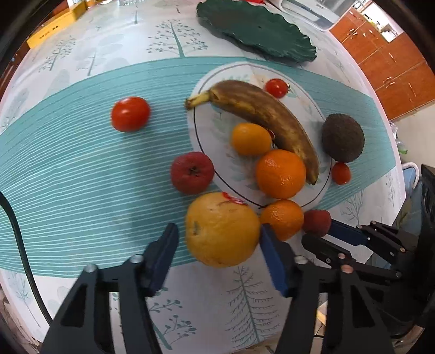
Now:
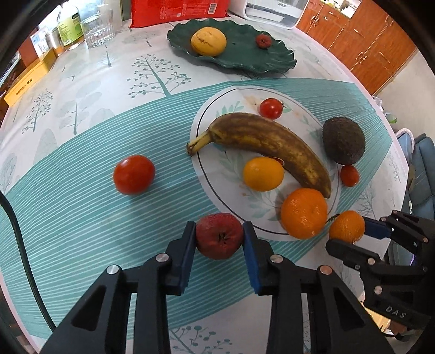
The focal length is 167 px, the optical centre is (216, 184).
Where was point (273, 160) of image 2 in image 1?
[264, 129]
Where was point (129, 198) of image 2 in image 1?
[121, 135]
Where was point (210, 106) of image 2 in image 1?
[218, 73]
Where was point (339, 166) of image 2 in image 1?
[333, 161]
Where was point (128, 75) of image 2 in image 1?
[150, 34]
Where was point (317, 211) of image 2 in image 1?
moved
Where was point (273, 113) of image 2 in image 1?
[277, 92]
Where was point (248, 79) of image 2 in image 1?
[262, 60]
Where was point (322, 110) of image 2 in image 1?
[330, 108]
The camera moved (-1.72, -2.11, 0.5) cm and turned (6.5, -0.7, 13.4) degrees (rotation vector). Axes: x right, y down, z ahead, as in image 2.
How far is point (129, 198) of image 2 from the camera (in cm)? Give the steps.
Same point in image 1: (121, 135)
Lens distortion: too large to triangulate
Depth ≈ 13.6 cm
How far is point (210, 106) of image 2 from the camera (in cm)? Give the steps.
Same point in image 1: (218, 73)
Lens distortion: too large to triangulate
Depth ≈ 18.0 cm
